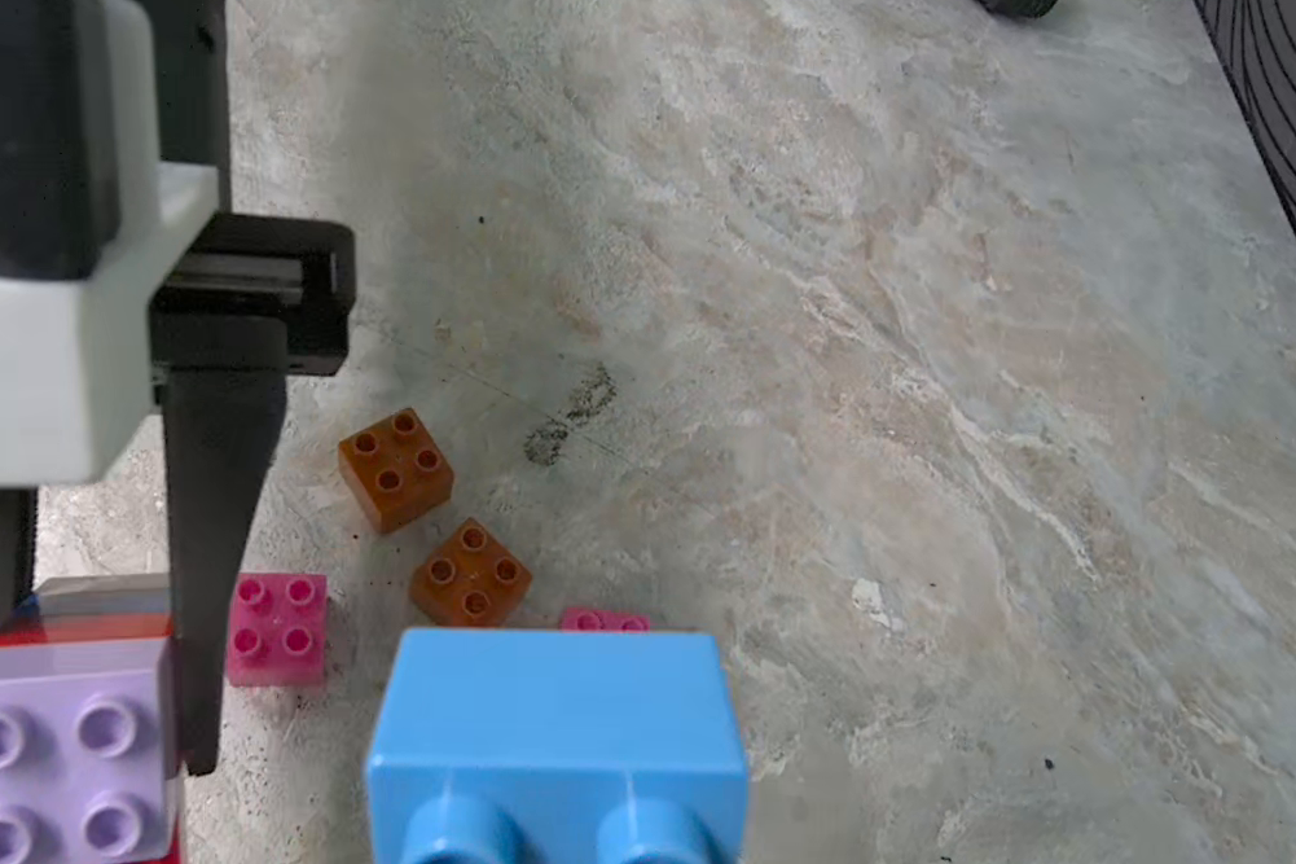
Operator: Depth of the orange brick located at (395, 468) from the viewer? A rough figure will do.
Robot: Approximately 12 inches.
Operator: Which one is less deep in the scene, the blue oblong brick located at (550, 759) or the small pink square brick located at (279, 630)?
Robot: The blue oblong brick, by the look of it.
